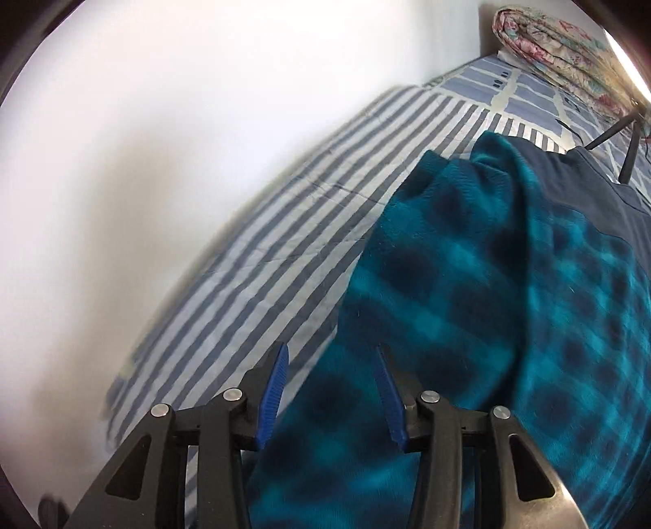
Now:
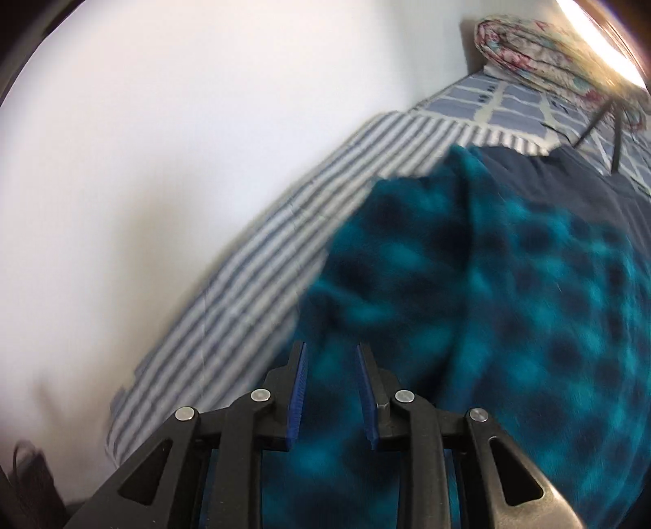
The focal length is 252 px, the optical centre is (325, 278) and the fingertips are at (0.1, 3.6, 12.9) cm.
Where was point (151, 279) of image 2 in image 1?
[147, 256]
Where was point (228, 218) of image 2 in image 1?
[234, 186]
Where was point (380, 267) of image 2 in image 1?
[421, 253]
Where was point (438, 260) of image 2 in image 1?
[485, 249]
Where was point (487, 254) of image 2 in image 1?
[537, 252]
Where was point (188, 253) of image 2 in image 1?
[189, 225]
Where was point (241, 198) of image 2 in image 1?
[248, 165]
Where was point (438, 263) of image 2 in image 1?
[484, 252]
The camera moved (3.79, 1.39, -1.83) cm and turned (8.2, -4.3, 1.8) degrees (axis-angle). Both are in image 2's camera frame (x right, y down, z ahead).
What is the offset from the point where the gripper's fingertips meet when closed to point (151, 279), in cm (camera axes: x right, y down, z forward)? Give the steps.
Match in image 1: (147, 256)
Lens distortion: too large to triangulate
Depth ≈ 23.3 cm
Right of the camera ≈ -19.4 cm
Down from the camera ≈ 0.1 cm
Offset = (right, down, depth) - fingertips = (-19.4, 0.1, 23.3) - (0.1, 3.6, 12.9) = (-19.5, -3.5, 10.4) cm
Between the fingers? no
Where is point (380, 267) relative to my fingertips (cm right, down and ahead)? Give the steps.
Match in image 1: (421, 253)
Lens distortion: small
Corrected for the turn = (421, 253) rotated by (-8.2, 4.3, -1.8) degrees = (443, 286)
Disparity in x = 443 - 380 = 63 px
Pixels from centre = 443 - 325 = 118 px
Depth = (focal length · move right - pixels from centre · move ahead) / disparity = (252 · 3.79 - 118 · (-1.83)) / 63 = (955.08 - (-215.94)) / 63 = 1171.02 / 63 = 18.6 cm
Right of the camera = (x - centre x) · depth / focal length = (380 - 325) · 18.6 / 252 = 4.1 cm
Down from the camera = (y - centre y) · depth / focal length = (267 - 278) · 18.6 / 252 = -0.8 cm
Offset = (right, down, depth) - fingertips = (4.1, -0.8, 18.6) - (0.1, 3.6, 12.9) = (4.0, -4.4, 5.7) cm
Between the fingers? no
